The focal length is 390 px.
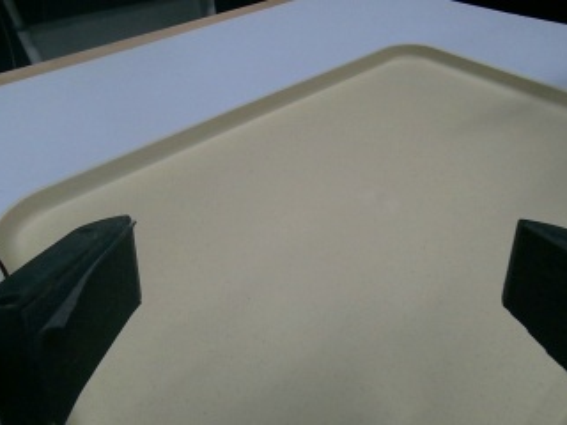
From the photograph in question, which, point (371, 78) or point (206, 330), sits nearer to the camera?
point (206, 330)

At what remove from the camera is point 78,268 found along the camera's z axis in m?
0.07

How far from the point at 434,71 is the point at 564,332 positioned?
0.37 m

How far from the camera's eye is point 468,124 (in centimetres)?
31.5

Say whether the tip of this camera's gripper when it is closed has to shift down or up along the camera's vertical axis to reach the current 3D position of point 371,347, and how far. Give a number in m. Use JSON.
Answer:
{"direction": "down", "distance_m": 0.055}

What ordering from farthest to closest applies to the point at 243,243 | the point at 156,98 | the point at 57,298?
the point at 156,98 → the point at 243,243 → the point at 57,298

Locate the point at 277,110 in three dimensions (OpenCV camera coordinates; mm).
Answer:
(-5, -88, 331)

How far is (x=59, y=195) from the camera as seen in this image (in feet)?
0.81

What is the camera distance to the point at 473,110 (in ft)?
1.09

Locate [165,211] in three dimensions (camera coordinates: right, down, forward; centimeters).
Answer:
(-7.4, -0.1, 24.1)

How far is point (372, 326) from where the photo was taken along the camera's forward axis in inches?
7.23

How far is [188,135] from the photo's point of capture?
0.953 ft

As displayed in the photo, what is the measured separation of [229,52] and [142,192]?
0.25 meters

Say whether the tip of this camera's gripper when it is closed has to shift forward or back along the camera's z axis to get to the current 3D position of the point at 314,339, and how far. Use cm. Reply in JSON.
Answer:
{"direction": "forward", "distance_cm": 6.6}

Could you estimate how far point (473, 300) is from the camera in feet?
0.64

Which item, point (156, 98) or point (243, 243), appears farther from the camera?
point (156, 98)

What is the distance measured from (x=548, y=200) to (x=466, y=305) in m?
0.11

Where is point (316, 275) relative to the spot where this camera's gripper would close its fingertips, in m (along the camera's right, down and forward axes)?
(0.008, 0.026, 0.092)

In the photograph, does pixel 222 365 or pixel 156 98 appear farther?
pixel 156 98

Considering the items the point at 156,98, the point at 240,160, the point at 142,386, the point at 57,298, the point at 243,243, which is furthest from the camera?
the point at 156,98

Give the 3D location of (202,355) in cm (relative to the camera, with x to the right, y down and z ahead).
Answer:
(-3.7, 6.5, 17.3)

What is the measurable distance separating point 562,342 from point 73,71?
460mm

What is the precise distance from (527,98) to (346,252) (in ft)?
0.84

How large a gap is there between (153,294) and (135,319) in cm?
1.5

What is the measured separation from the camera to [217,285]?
0.657ft

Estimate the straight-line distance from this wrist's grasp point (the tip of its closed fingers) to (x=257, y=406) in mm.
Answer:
87

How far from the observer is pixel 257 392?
0.531ft
